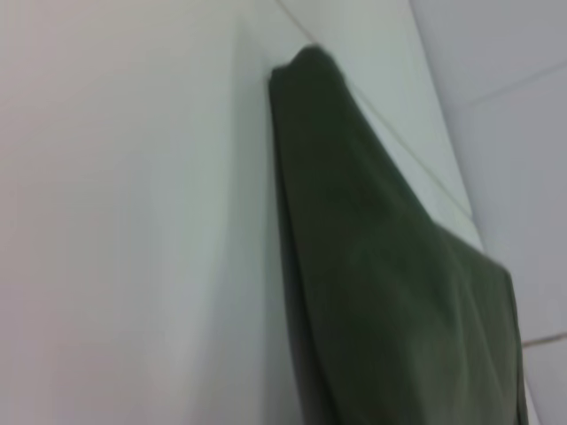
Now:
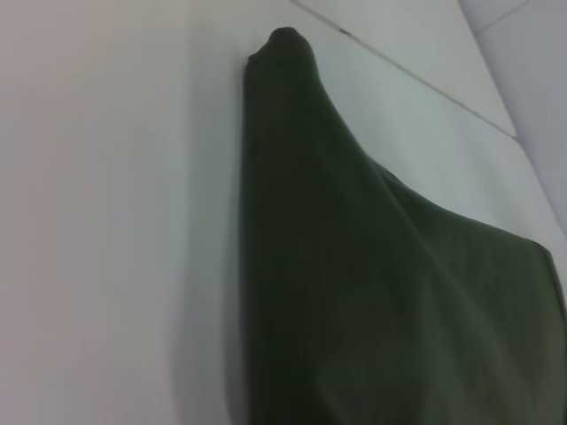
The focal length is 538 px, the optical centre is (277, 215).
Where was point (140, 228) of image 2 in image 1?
[116, 161]
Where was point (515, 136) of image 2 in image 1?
[470, 216]
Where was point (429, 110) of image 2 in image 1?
[401, 165]
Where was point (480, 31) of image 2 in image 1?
[449, 115]
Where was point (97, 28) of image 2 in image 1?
out of view
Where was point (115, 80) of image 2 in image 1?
[116, 15]
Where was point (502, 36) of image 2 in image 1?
[469, 123]
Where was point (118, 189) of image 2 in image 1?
[100, 115]
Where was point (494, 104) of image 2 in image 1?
[456, 183]
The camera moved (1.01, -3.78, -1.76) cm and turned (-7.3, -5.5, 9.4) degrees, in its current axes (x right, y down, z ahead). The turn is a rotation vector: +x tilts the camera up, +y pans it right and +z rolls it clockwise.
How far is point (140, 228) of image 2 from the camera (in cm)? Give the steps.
Match in image 1: (116, 161)
Lens distortion: small
Without the rotation = (116, 161) rotated by (7.3, 5.5, -9.4) degrees = (156, 116)
Parallax in y = 116 - 228 = -112 px
Pixels from centre = 116 - 215 = -99 px
Depth = (focal length × move down - pixels from centre × move ahead) / parallax = (538 × (-3.78) - (-99) × (-1.76)) / (-112) = (-2033.64 - 174.24) / (-112) = -2207.88 / (-112) = 19.7 cm
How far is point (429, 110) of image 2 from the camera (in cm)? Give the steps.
Match in image 1: (401, 165)
Lens distortion: small
Without the rotation = (401, 165) rotated by (7.3, 5.5, -9.4) degrees = (444, 67)
Parallax in y = 67 - 110 = -43 px
Pixels from centre = 67 - 215 = -148 px
Depth = (focal length × move down - pixels from centre × move ahead) / parallax = (538 × (-3.78) - (-148) × (-1.76)) / (-43) = (-2033.64 - 260.48) / (-43) = -2294.12 / (-43) = 53.4 cm
